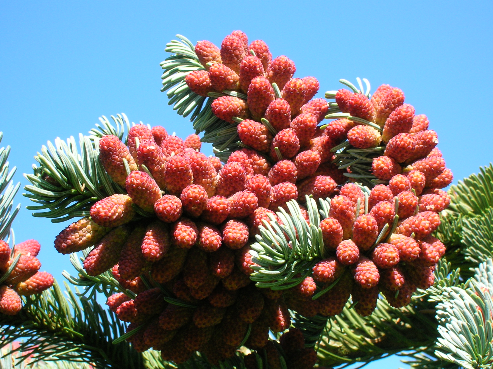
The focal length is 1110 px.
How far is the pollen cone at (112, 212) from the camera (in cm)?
45.0
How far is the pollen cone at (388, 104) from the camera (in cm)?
47.5
